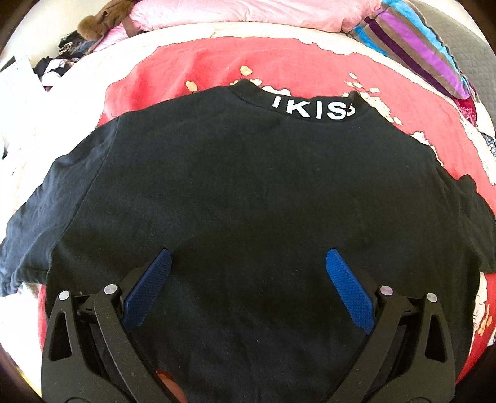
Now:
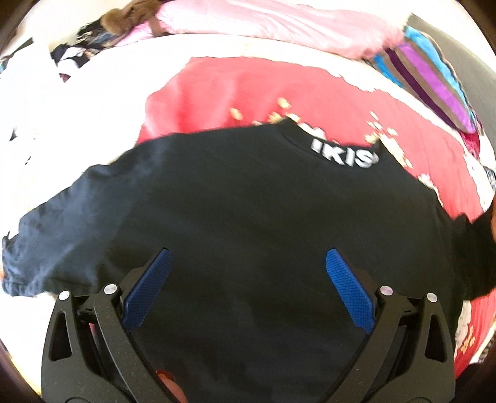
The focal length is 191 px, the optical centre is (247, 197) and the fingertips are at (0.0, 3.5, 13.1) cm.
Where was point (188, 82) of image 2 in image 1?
[148, 66]
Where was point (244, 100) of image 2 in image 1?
[202, 73]
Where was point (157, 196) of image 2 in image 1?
[111, 175]
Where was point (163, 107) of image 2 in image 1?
[121, 92]
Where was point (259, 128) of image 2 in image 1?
[211, 92]
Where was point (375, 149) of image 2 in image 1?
[350, 100]
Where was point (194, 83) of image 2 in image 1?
[153, 66]
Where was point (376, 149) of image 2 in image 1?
[352, 101]
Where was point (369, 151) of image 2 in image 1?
[343, 102]
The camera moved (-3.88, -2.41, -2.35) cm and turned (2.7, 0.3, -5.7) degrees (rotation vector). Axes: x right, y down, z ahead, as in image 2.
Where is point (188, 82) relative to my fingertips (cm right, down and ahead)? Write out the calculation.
Match in image 1: (148, 66)
Lens distortion: too large to triangulate
Depth ≈ 22.8 cm
Right of the camera ≈ -8.4 cm
Down from the camera ≈ -16.5 cm
Offset = (right, down, depth) − fingertips = (-8.4, -16.5, 22.8) − (0.0, 3.5, 13.1) = (-8.4, -20.0, 9.7) cm
Between the fingers? no
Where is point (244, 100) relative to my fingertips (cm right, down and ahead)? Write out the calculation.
Match in image 1: (202, 73)
Lens distortion: too large to triangulate
Depth ≈ 22.8 cm
Right of the camera ≈ -0.4 cm
Down from the camera ≈ -12.7 cm
Offset = (right, down, depth) − fingertips = (-0.4, -12.7, 22.8) − (0.0, 3.5, 13.1) = (-0.4, -16.2, 9.7) cm
Between the fingers? no
